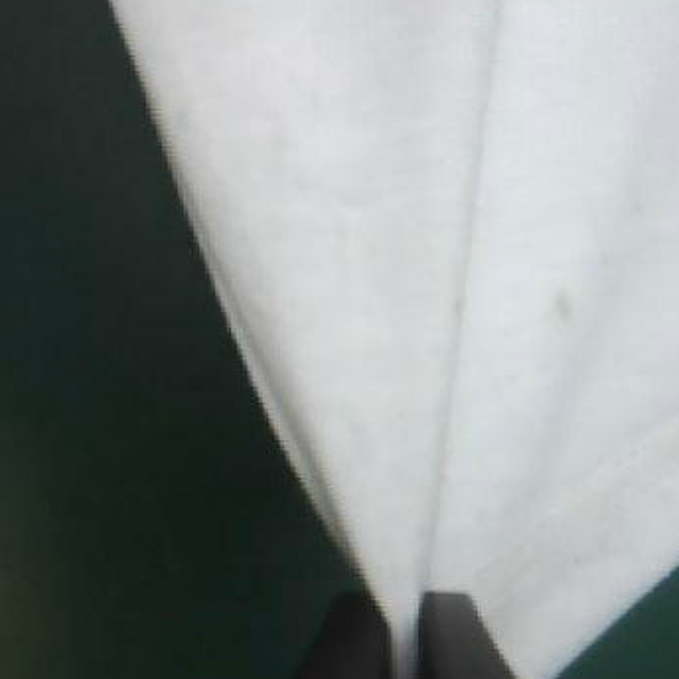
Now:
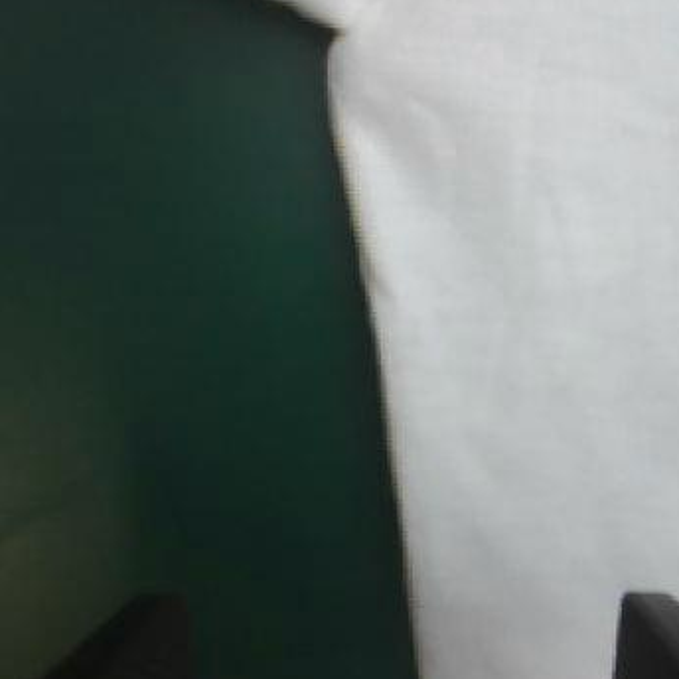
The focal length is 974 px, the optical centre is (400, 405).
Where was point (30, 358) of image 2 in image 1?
out of view
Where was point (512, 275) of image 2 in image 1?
out of view
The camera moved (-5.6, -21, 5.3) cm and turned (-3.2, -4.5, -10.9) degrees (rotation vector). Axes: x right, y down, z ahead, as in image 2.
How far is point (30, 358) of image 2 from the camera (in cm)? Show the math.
Same point in image 1: out of view, so can't triangulate
Depth: about 14.8 cm
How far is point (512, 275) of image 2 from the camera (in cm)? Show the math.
Same point in image 1: out of view, so can't triangulate
Depth: about 14.8 cm
